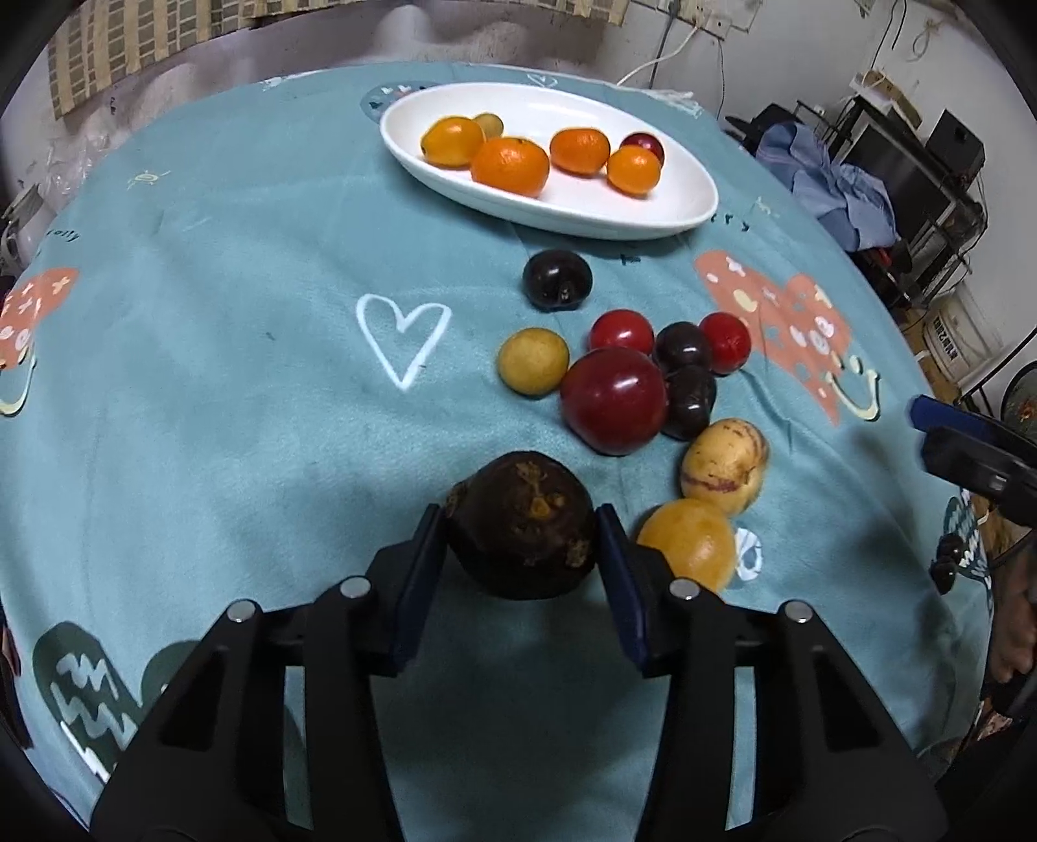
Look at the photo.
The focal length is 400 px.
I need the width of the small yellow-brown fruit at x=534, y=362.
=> 2.6 cm.
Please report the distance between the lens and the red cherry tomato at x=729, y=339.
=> 17.4 cm.
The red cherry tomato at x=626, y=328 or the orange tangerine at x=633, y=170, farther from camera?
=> The orange tangerine.
